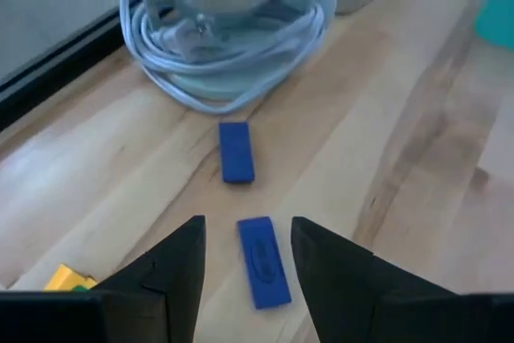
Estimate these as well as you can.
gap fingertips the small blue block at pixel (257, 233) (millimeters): 64
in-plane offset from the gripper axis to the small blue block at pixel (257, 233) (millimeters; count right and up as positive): 10, -34
